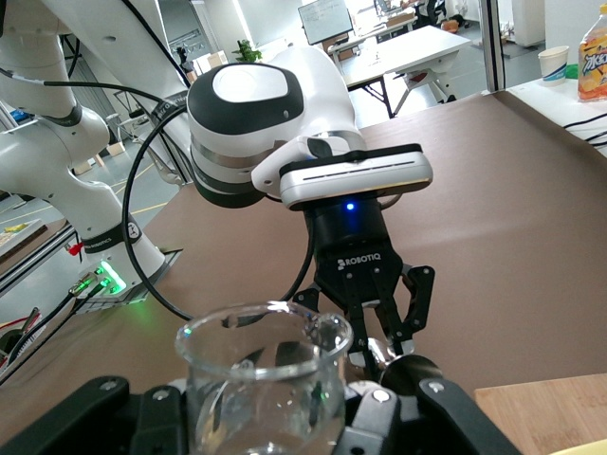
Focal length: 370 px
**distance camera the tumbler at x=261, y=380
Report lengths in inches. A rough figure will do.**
~4 inches

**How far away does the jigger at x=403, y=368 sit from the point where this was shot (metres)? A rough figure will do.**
~0.23 metres

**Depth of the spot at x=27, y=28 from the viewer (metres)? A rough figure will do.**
~0.50 metres

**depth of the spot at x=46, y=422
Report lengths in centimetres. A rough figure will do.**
~10 centimetres

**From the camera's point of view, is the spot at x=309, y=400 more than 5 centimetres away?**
yes

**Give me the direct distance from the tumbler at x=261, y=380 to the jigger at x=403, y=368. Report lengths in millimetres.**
~153 millimetres

